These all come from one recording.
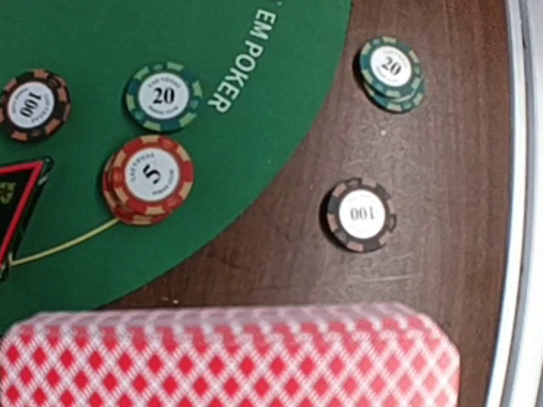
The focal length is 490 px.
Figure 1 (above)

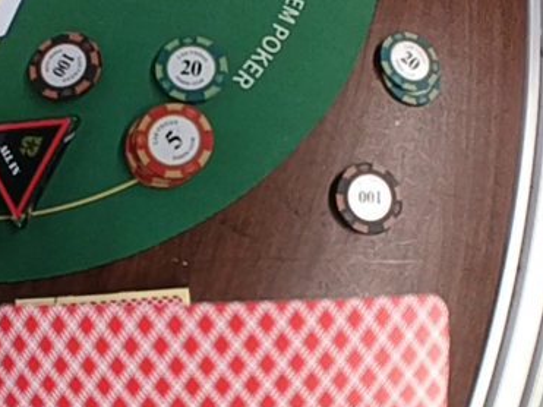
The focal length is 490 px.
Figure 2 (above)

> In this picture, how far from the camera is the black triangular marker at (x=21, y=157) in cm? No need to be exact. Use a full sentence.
The picture puts the black triangular marker at (x=21, y=157) at a depth of 24cm.
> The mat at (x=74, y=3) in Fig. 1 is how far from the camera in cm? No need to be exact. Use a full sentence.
Seen from the camera, the mat at (x=74, y=3) in Fig. 1 lies at a depth of 26cm.
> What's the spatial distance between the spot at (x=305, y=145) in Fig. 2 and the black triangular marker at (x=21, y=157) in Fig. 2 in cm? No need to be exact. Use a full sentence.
The actual distance between the spot at (x=305, y=145) in Fig. 2 and the black triangular marker at (x=21, y=157) in Fig. 2 is close to 16cm.
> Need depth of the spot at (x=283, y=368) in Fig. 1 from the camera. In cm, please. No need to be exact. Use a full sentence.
In camera coordinates, the spot at (x=283, y=368) in Fig. 1 has a depth of 6cm.
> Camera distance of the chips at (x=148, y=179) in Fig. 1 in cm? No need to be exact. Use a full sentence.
The chips at (x=148, y=179) in Fig. 1 appears at a camera distance of 23cm.
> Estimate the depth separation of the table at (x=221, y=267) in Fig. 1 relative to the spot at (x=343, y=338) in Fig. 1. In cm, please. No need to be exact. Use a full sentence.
Subtracting the depth of the spot at (x=343, y=338) in Fig. 1 from that of the table at (x=221, y=267) in Fig. 1 gives 19cm.
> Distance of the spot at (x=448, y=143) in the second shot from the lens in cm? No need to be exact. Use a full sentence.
The camera depth at the spot at (x=448, y=143) in the second shot is 29cm.
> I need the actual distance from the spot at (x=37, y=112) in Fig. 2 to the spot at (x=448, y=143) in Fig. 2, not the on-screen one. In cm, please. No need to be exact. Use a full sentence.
The 3D distance between the spot at (x=37, y=112) in Fig. 2 and the spot at (x=448, y=143) in Fig. 2 comes to 25cm.
